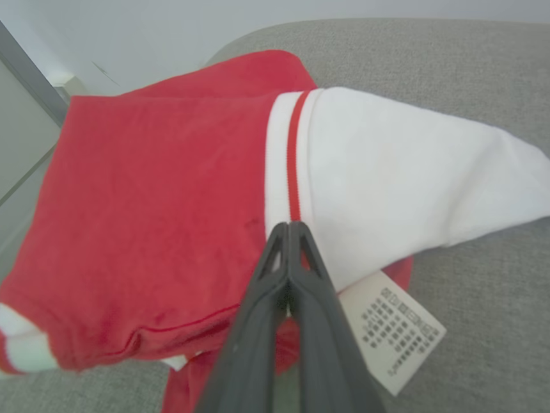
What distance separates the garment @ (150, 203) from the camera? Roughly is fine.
About 5 in.

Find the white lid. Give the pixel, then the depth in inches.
I don't see any white lid in this image.

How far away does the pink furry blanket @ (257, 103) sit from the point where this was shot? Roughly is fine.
The camera can't see the pink furry blanket from here.

